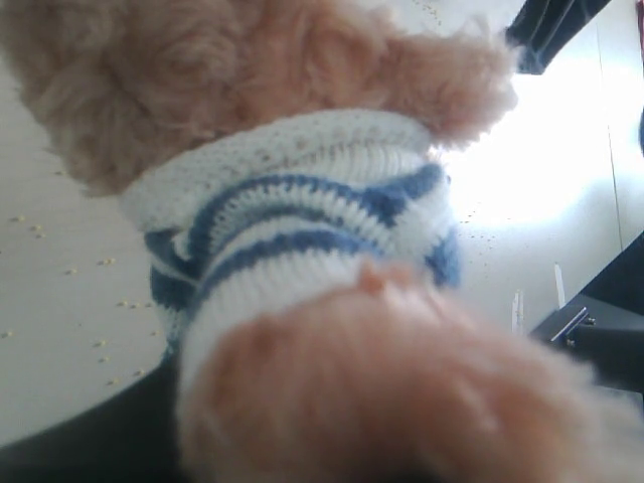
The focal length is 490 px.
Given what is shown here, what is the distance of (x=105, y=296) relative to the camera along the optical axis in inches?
8.18

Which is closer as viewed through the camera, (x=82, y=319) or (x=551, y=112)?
(x=82, y=319)

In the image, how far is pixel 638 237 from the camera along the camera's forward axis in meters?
0.850

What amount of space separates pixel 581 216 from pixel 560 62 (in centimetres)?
20.0

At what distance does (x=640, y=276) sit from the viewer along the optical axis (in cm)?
83.9

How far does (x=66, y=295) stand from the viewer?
0.648 ft

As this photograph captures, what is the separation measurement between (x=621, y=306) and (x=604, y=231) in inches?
4.78

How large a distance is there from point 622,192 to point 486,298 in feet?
1.636

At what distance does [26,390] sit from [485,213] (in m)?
0.385

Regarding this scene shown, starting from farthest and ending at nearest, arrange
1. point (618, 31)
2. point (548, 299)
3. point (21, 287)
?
point (618, 31) > point (548, 299) > point (21, 287)

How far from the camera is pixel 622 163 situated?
81.5cm

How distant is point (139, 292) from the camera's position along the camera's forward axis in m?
0.218

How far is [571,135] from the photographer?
2.122ft

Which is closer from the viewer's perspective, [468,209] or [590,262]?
[468,209]

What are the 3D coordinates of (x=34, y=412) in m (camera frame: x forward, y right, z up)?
(0.186, -0.106, -0.072)

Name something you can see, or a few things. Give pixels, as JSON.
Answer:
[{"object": "bear", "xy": [303, 91]}]

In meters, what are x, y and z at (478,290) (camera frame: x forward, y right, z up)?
(0.439, 0.140, -0.063)

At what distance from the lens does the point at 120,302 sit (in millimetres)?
212
